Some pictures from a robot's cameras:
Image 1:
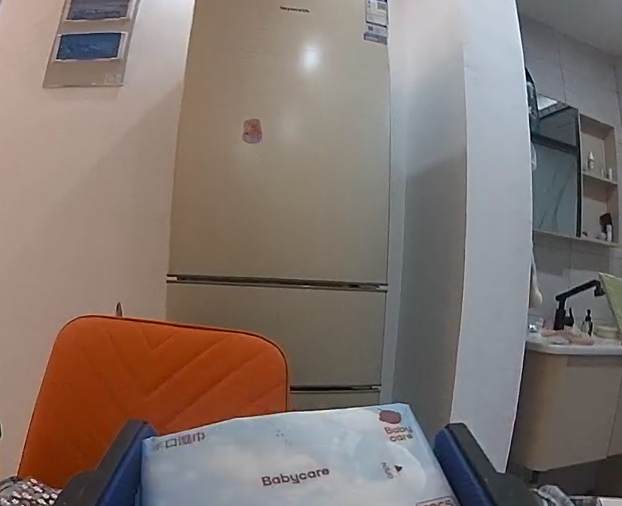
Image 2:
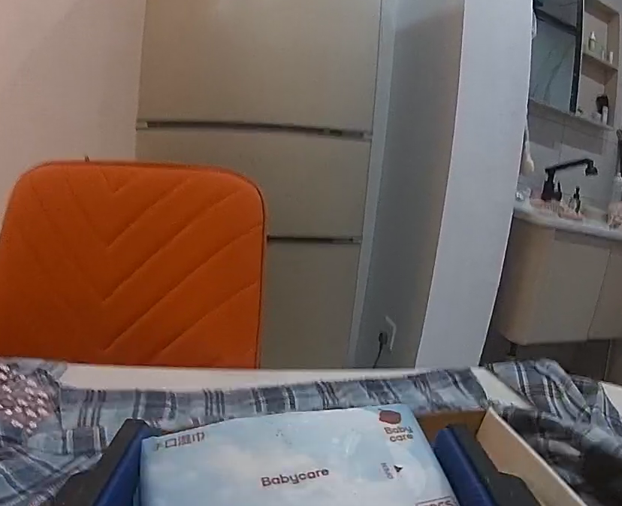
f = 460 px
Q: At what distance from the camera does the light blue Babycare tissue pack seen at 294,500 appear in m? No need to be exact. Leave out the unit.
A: 0.1
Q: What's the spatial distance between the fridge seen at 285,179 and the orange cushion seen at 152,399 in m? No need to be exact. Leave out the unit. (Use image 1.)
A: 0.7
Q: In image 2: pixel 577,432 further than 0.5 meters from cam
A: nope
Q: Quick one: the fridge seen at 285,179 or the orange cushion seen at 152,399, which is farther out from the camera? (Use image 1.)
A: fridge
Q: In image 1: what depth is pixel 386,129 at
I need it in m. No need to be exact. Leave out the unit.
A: 1.1
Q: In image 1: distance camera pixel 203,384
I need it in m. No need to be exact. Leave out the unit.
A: 0.5
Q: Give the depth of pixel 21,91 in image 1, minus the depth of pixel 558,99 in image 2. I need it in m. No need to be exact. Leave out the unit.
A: -0.2
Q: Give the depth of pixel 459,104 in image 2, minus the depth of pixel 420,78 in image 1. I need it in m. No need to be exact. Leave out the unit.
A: -0.5
